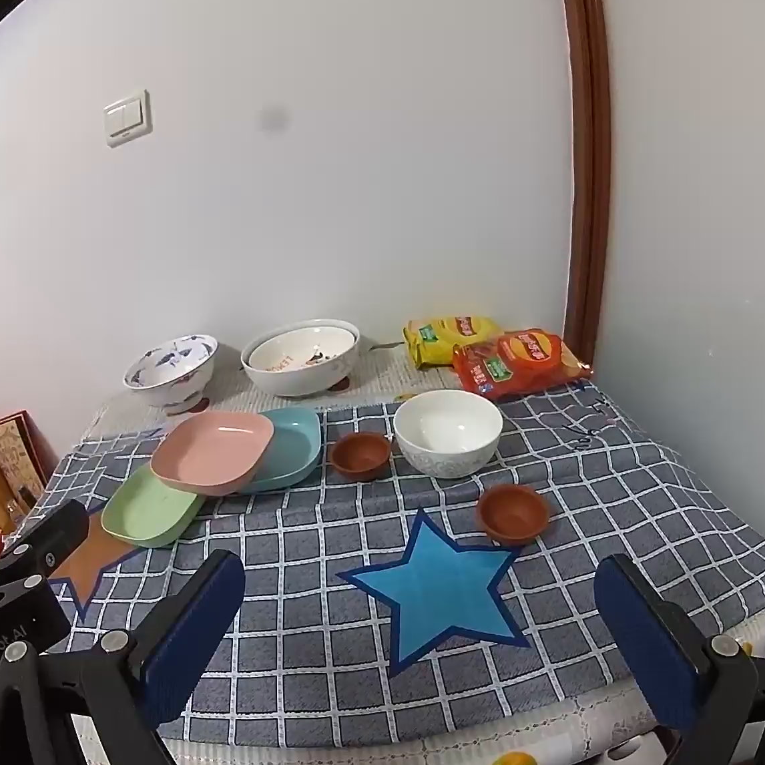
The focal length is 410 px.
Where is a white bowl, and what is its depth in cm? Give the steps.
Location: (446, 432)
Edge pixels: (395, 434), (500, 434)
Apparent size = 500 - 395 = 105 px
Real size ~ 11.8 cm
Distance = focal length * real size / apparent size = 410 * 11.8 / 105 = 46.1 cm
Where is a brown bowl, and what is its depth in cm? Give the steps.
Location: (510, 513)
Edge pixels: (476, 515), (549, 515)
Apparent size = 549 - 476 = 73 px
Real size ~ 7.3 cm
Distance = focal length * real size / apparent size = 410 * 7.3 / 73 = 41.0 cm
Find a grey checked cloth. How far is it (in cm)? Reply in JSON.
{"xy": [298, 667], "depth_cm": 28.9}
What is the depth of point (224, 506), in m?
0.434
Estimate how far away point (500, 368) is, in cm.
56.6
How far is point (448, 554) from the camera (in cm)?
38.4
